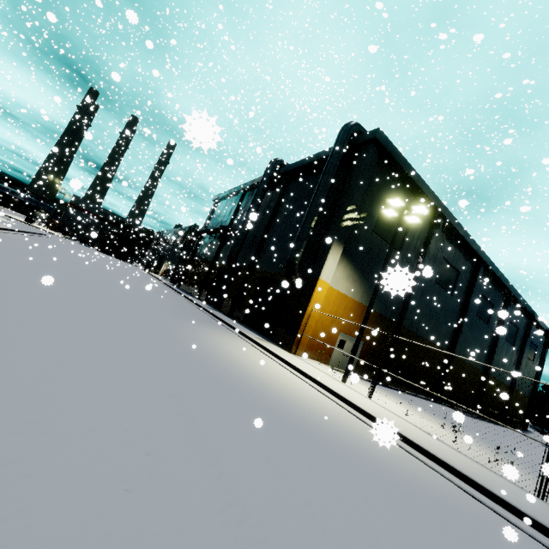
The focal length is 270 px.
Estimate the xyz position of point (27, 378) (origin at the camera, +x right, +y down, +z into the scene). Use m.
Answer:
(-3.41, 1.44, 3.79)

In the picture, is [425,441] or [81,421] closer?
[81,421]

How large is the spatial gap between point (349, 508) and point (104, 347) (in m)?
5.57

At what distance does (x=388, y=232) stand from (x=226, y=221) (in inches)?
883

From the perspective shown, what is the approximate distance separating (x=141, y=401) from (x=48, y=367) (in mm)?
1525

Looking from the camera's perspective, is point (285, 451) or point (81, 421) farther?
point (285, 451)

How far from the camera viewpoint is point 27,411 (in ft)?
10.4

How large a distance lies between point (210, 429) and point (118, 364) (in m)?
2.42

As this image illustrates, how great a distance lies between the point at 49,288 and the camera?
939cm

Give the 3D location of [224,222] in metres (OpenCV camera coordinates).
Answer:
(-6.94, -7.18, 37.97)

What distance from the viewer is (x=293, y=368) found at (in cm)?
1272

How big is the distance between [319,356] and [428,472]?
12.0 m

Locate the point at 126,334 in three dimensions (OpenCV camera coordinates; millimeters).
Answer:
(-4159, 1700, 7715)

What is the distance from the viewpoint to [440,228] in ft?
79.2

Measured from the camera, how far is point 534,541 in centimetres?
525

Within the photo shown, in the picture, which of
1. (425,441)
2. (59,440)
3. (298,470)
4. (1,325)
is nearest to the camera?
(59,440)

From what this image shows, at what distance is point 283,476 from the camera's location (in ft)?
13.0

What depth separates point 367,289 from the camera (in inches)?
809

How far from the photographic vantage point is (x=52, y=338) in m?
5.44

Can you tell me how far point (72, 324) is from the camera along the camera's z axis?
22.1 feet

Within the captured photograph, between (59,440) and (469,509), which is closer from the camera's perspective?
(59,440)

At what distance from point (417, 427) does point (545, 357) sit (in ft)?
171

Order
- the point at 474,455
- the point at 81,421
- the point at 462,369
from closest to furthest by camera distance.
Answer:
1. the point at 81,421
2. the point at 474,455
3. the point at 462,369
